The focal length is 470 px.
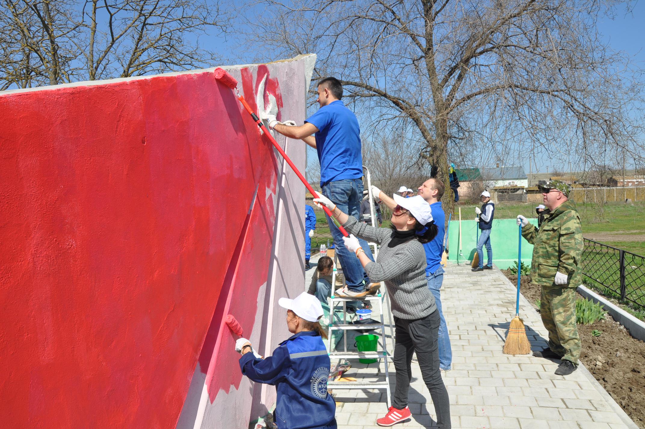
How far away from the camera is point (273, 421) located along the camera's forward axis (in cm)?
369

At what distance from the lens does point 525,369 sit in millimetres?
5164

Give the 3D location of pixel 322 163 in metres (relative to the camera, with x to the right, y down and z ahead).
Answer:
(0.00, -0.47, 4.32)

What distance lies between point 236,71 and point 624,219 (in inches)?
1008

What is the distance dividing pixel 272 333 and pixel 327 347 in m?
1.53

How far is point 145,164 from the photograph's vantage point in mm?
2172

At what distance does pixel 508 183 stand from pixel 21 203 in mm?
10075

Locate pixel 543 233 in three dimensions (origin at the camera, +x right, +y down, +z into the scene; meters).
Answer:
(2.48, 0.21, 5.26)

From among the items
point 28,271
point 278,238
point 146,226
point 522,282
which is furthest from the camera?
point 522,282

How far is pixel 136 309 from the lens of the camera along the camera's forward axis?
208 cm

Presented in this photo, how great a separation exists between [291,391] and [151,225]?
3.97 ft

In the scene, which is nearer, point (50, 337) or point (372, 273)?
point (50, 337)

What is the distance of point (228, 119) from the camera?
304cm

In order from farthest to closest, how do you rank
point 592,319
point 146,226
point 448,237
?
point 448,237 > point 592,319 > point 146,226

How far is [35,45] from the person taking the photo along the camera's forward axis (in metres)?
7.75

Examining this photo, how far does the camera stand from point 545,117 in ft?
23.2

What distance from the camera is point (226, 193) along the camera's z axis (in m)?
3.04

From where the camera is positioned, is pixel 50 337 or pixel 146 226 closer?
pixel 50 337

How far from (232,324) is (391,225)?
5.06 ft

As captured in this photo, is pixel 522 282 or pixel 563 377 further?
pixel 522 282

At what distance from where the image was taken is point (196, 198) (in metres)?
2.65

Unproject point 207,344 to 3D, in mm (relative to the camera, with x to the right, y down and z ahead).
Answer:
(-691, 775, 2803)

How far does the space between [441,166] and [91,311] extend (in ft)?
31.7
